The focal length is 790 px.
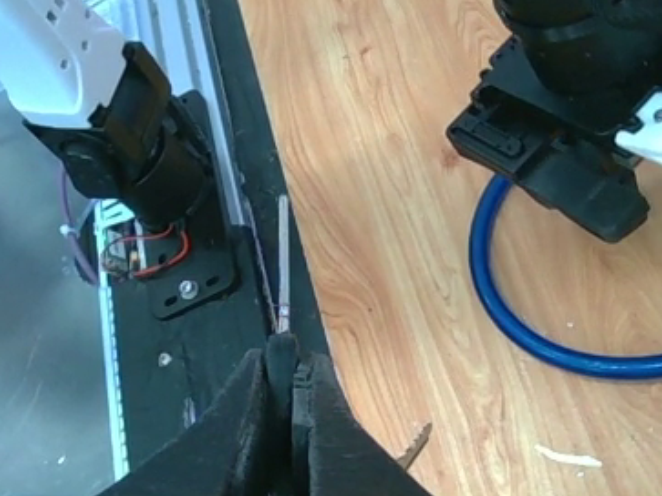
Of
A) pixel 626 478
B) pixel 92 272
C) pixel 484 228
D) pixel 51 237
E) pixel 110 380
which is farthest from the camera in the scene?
pixel 51 237

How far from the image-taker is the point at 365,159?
0.552 m

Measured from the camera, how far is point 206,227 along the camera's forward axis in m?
0.575

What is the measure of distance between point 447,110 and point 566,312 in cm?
17.3

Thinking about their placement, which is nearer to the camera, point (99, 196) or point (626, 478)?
point (626, 478)

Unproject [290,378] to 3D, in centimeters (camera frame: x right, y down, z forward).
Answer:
(-0.7, 2.2, 13.0)

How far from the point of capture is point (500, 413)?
428mm

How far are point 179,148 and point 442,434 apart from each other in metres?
0.275

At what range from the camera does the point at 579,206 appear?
1.052ft

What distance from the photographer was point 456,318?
0.466m

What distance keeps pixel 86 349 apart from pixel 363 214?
232mm

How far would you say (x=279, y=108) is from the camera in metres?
0.613

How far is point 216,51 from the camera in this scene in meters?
0.701

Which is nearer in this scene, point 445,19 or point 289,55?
point 445,19

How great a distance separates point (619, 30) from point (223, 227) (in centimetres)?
34.6

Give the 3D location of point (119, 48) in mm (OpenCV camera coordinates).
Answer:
(-129, -121, 478)

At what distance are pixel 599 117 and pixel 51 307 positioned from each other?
460mm

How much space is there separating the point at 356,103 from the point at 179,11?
9.58 inches

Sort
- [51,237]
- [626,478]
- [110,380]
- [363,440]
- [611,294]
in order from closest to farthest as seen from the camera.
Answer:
[363,440], [626,478], [611,294], [110,380], [51,237]

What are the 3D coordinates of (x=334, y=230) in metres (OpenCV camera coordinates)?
(0.002, -0.011, 0.535)

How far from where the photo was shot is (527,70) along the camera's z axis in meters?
0.333

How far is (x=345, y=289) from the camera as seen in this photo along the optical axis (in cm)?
50.9

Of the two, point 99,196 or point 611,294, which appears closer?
point 611,294
